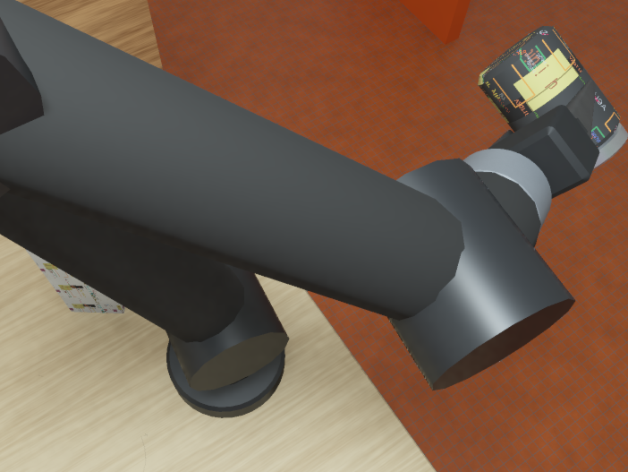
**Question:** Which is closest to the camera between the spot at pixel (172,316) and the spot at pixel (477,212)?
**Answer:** The spot at pixel (477,212).

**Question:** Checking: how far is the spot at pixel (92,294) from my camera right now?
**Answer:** 70.2 cm.

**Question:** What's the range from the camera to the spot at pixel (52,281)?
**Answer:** 67.6 cm.

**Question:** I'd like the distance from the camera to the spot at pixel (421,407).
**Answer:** 158.8 cm.

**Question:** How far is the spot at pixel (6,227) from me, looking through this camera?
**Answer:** 31.4 cm.

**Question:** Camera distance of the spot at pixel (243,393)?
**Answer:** 67.5 cm.

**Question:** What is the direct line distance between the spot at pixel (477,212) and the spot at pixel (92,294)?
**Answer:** 48.2 cm.

